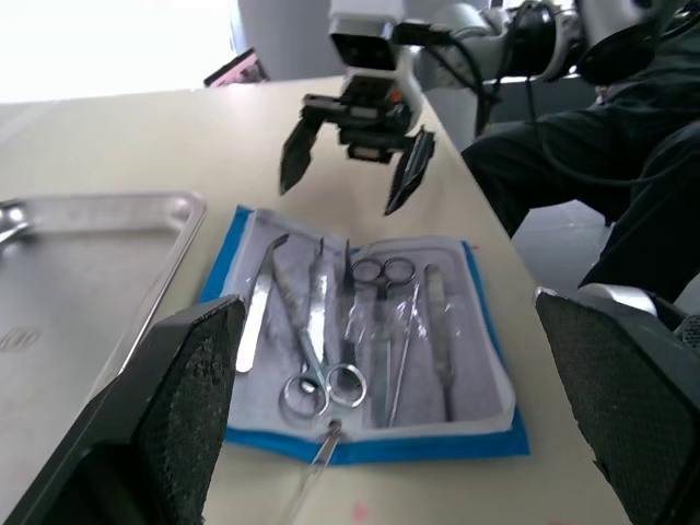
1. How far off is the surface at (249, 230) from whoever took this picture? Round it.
0.29m
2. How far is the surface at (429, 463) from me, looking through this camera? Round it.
0.20m
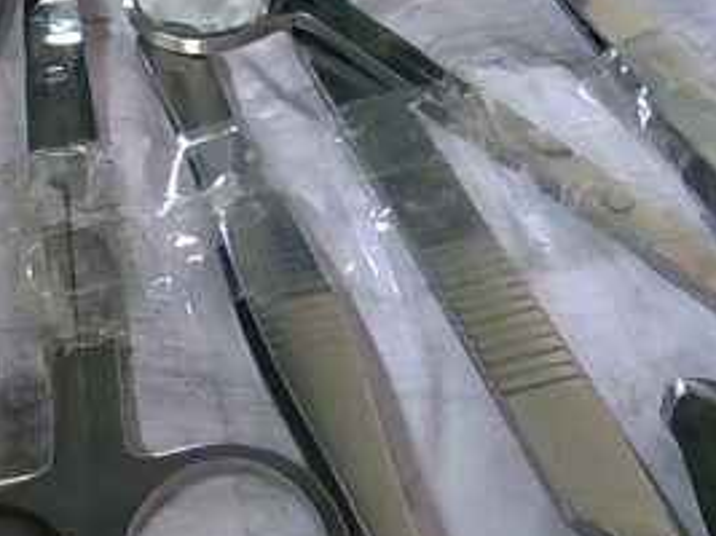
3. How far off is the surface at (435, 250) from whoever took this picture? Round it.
0.13m
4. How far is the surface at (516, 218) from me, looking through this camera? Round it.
0.13m
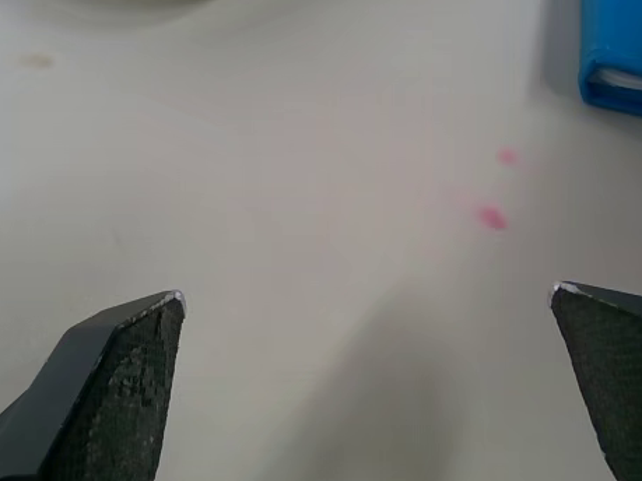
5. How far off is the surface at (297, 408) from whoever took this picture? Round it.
0.13m
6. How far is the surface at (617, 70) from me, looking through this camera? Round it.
0.19m
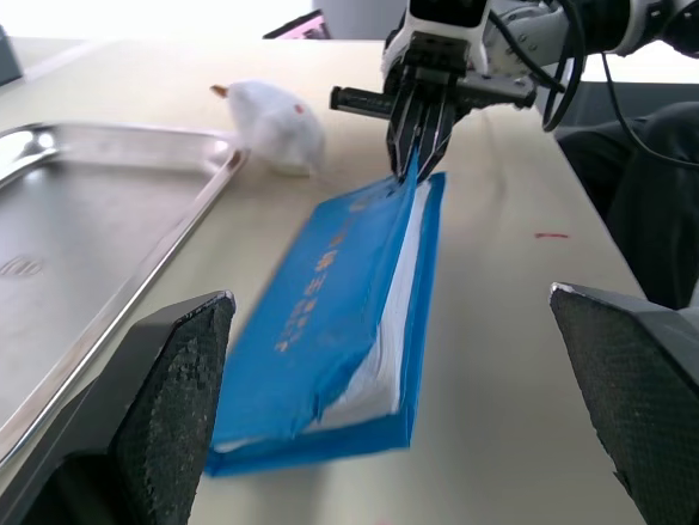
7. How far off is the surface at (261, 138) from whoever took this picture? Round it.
0.32m
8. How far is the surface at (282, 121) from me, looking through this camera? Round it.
0.31m
